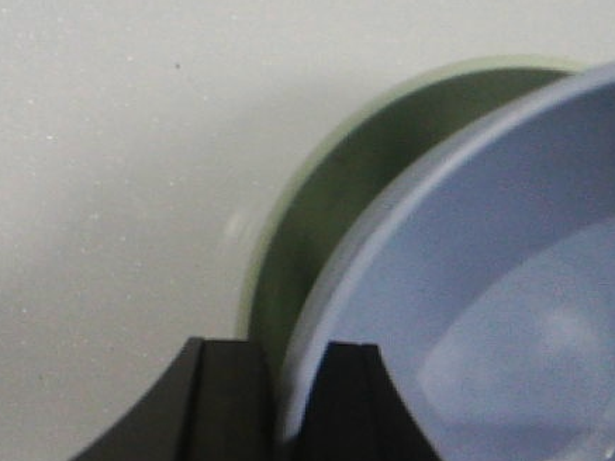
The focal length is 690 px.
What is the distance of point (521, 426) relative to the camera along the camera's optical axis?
0.16 m

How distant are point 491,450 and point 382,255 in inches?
2.33

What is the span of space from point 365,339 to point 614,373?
63mm

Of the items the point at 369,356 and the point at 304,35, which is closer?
the point at 369,356

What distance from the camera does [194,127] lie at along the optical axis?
20.5 centimetres

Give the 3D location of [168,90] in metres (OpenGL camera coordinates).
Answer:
(-0.041, 0.042, -0.204)

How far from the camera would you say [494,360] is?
15.9 cm

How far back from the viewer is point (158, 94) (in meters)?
0.20

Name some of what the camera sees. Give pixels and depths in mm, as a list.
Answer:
- blue bowl (538, 281): 157 mm
- green bowl (382, 169): 199 mm

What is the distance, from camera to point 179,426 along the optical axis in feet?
0.28

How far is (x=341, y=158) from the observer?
0.20m

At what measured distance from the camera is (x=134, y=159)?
0.20 m

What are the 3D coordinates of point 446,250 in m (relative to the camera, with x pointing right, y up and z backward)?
(0.029, -0.004, -0.144)

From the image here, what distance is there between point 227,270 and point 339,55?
0.07 metres

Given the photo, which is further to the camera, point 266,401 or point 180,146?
point 180,146

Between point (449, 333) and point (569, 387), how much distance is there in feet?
0.11

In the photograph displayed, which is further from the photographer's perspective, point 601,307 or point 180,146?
point 180,146

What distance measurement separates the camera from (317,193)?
7.93 inches
